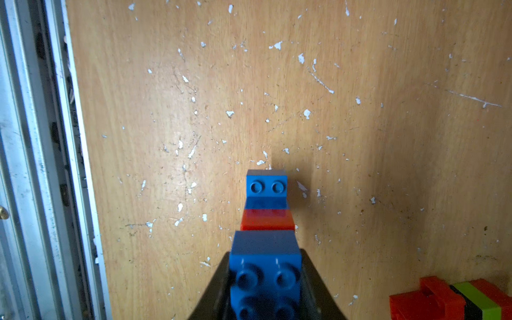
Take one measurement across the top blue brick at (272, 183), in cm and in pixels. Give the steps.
Actual size ~ 3.1 cm
Edges: (246, 183), (287, 184)
Size in pixels = sqrt((287 - 246)**2 + (184 - 183)**2) = 41 px
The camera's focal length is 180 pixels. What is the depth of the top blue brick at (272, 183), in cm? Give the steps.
Depth = focal length * actual size / size in pixels = 180 * 3.1 / 41 = 13.6 cm
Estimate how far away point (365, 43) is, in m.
0.17
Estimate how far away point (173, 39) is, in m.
0.17
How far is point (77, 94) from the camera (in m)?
0.18
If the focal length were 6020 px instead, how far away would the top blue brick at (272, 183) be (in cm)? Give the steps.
Depth = focal length * actual size / size in pixels = 6020 * 3.1 / 41 = 455.2 cm
